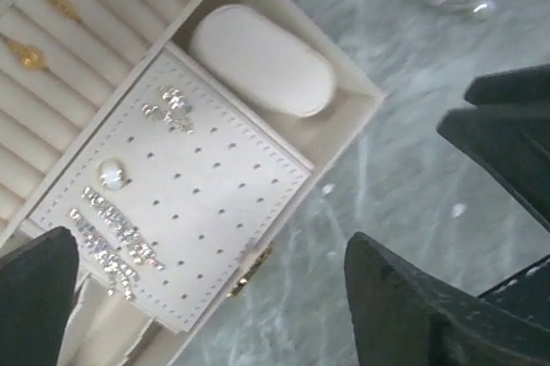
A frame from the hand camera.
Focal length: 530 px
Comparing the tiny gold stud earring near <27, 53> with the small pale round stud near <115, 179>, the object farther away from the gripper's fingertips is the tiny gold stud earring.
From the jewelry box near <42, 117>, the spot where the tiny gold stud earring near <27, 53> is lies, in the camera's frame, 4 millimetres to the left, 28 millimetres up and 9 millimetres back.
The oval white cushion near <253, 53> is, relative to the gripper in this image, on the right.
In image terms, the vertical direction the oval white cushion near <253, 53> must move to reach the small pale round stud is down.
